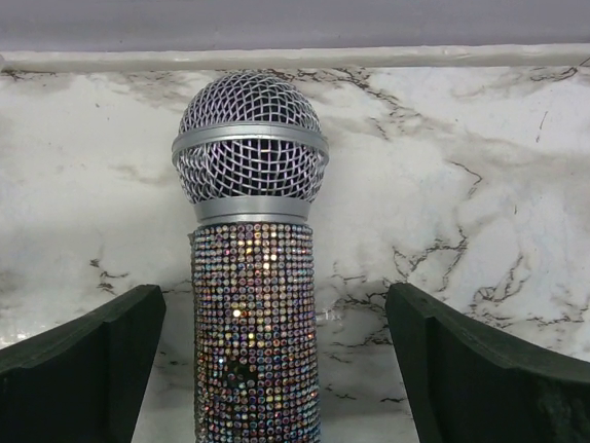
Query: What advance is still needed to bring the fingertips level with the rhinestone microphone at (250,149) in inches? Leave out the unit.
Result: 0.5
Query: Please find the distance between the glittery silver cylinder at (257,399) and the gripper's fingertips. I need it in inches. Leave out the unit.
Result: 1.8
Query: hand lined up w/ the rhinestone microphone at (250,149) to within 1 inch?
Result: No
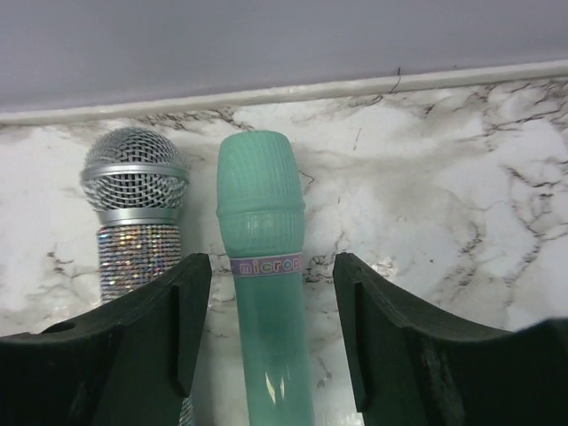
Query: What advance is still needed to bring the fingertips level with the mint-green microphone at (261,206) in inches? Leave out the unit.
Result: 1.1
